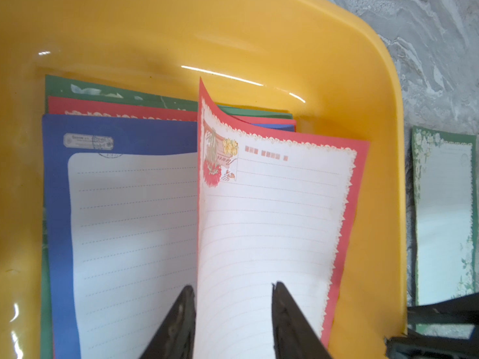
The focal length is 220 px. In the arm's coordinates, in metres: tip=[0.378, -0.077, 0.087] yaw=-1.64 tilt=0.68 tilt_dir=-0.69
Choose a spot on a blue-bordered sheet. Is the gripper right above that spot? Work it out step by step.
Blue-bordered sheet: pixel (130, 222)
Going straight down, the gripper lands at: (196, 252)
Offset right in the picture ~ -0.042 m
Offset up in the picture ~ 0.022 m
Picture right, in the arm's axes = (cos(yaw), sin(yaw)) = (cos(-1.64), sin(-1.64)) = (-0.069, -0.998)
Picture up, in the arm's axes = (-sin(yaw), cos(yaw)) = (0.998, -0.069)
Move = offset right * picture right + offset up * picture up = -0.042 * (-0.069, -0.998) + 0.022 * (0.998, -0.069) = (0.025, 0.040) m
New position = tip + move = (0.378, -0.077) + (0.025, 0.040) = (0.403, -0.037) m
Length of the move = sqrt(0.025**2 + 0.040**2) = 0.047 m
Lined up (within 0.02 m)? 0.047 >= 0.02, so no
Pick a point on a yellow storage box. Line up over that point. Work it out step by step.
Yellow storage box: pixel (130, 20)
Going straight down, the gripper lands at: (196, 252)
Offset right in the picture ~ -0.045 m
Offset up in the picture ~ 0.127 m
Picture right, in the arm's axes = (cos(yaw), sin(yaw)) = (cos(-1.64), sin(-1.64)) = (-0.069, -0.998)
Picture up, in the arm's axes = (-sin(yaw), cos(yaw)) = (0.998, -0.069)
Move = offset right * picture right + offset up * picture up = -0.045 * (-0.069, -0.998) + 0.127 * (0.998, -0.069) = (0.130, 0.036) m
New position = tip + move = (0.378, -0.077) + (0.130, 0.036) = (0.508, -0.041) m
Length of the move = sqrt(0.130**2 + 0.036**2) = 0.135 m
Lined up before the move (within 0.02 m)? 0.135 >= 0.02, so no
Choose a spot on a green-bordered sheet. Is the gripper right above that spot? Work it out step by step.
Green-bordered sheet: pixel (443, 222)
Going straight down, the gripper lands at: (196, 252)
Offset right in the picture ~ 0.348 m
Offset up in the picture ~ -0.005 m (measured in the arm's xy plane; from this camera angle, the point appears above the landing spot)
Picture right, in the arm's axes = (cos(yaw), sin(yaw)) = (cos(-1.64), sin(-1.64)) = (-0.069, -0.998)
Picture up, in the arm's axes = (-sin(yaw), cos(yaw)) = (0.998, -0.069)
Move = offset right * picture right + offset up * picture up = 0.348 * (-0.069, -0.998) + (-0.005) * (0.998, -0.069) = (-0.029, -0.347) m
New position = tip + move = (0.378, -0.077) + (-0.029, -0.347) = (0.349, -0.424) m
Length of the move = sqrt((-0.029)**2 + (-0.347)**2) = 0.348 m
Lined up (within 0.02 m)? 0.348 >= 0.02, so no
